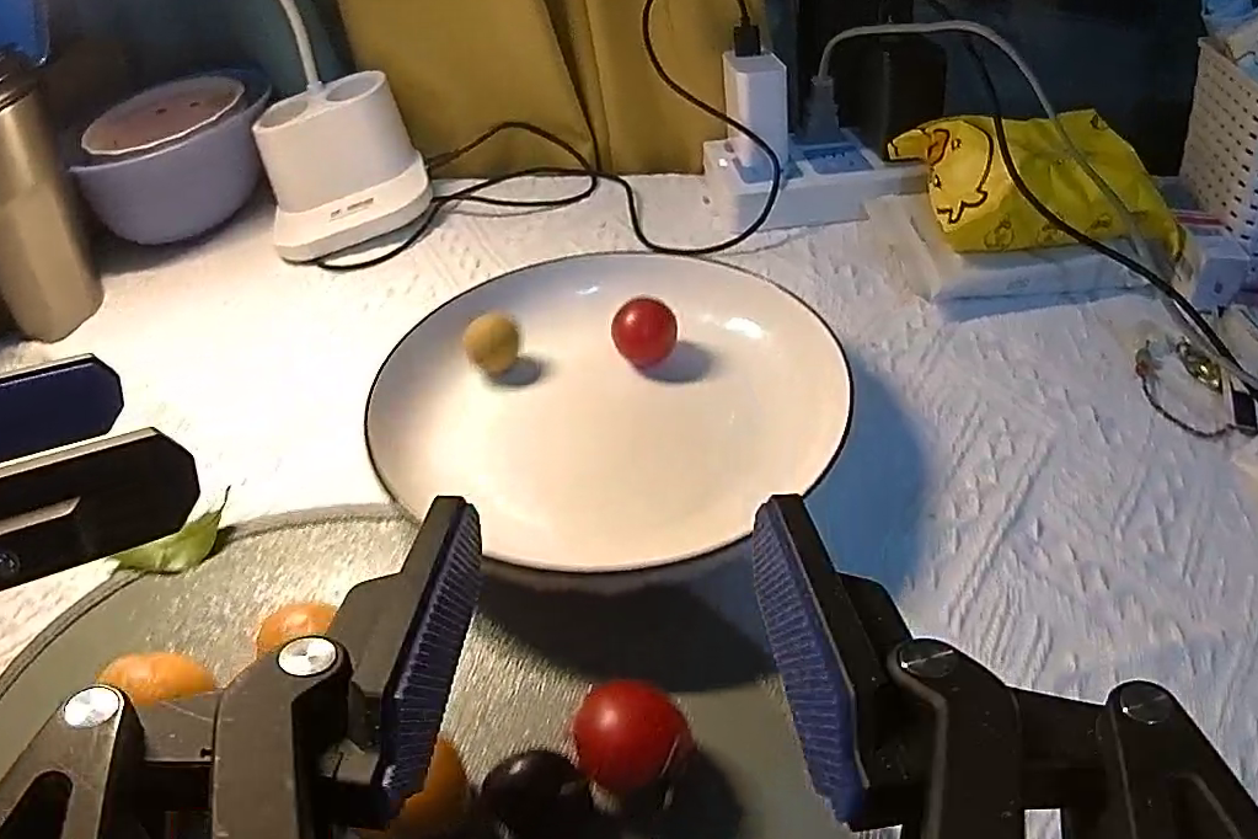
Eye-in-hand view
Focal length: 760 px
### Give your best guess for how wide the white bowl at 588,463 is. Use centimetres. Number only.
17.4

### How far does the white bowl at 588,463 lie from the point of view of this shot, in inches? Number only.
10.8

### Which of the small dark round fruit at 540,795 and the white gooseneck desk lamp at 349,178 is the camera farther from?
white gooseneck desk lamp

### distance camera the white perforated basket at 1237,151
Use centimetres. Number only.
29.3

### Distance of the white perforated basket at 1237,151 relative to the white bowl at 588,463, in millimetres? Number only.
366

